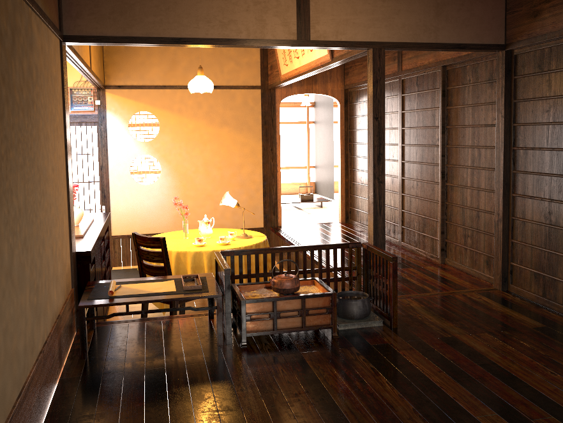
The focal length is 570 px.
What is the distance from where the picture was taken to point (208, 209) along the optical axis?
8089mm

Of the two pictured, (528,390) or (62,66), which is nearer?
(528,390)

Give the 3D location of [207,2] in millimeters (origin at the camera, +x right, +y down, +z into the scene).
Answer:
(-534, -1501, 3991)

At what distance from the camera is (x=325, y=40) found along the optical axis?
4.22 metres

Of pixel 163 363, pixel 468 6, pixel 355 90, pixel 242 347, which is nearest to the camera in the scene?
pixel 163 363

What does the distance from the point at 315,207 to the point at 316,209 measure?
1.19 ft

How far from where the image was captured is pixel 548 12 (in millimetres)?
4061

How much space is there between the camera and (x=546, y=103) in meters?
4.24

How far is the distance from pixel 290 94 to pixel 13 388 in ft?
21.2

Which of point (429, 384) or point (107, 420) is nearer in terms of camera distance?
point (107, 420)

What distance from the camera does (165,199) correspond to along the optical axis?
7.94 m

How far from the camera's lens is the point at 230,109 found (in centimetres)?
798

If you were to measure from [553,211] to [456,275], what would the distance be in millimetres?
1329

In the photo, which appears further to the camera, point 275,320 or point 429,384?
point 275,320

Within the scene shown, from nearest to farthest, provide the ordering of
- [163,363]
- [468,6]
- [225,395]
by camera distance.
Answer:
[225,395], [163,363], [468,6]

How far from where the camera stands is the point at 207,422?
8.96 feet

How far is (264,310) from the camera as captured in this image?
3710 mm

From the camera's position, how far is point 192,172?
26.1 feet

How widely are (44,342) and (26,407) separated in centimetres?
53

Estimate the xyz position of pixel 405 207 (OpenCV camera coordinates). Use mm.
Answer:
(1441, -51, 6618)

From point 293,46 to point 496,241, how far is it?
94.2 inches

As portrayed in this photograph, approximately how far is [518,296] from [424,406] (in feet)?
7.34

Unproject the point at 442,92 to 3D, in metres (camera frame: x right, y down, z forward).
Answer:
(1.61, -1.18, 5.61)
